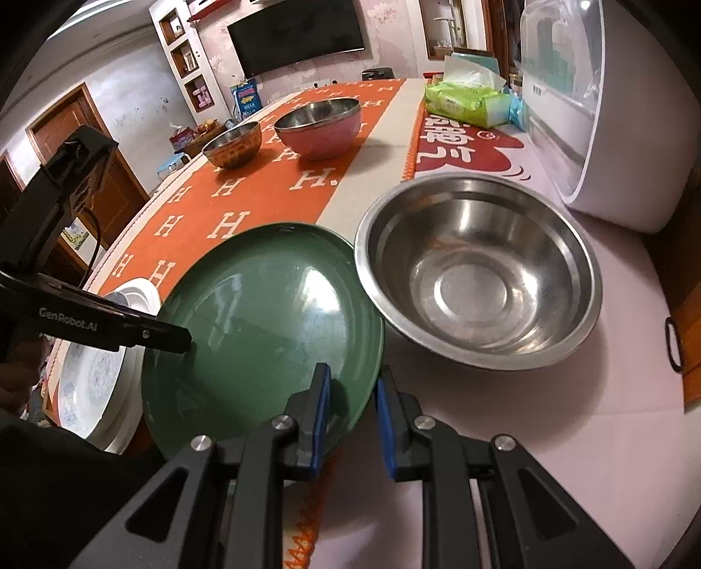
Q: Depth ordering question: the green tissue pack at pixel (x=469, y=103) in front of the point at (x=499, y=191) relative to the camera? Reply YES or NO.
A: NO
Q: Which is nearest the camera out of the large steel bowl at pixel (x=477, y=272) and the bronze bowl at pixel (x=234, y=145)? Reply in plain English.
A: Checking the large steel bowl at pixel (x=477, y=272) against the bronze bowl at pixel (x=234, y=145), the one with less depth is the large steel bowl.
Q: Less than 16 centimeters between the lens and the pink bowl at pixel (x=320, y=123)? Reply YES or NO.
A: NO
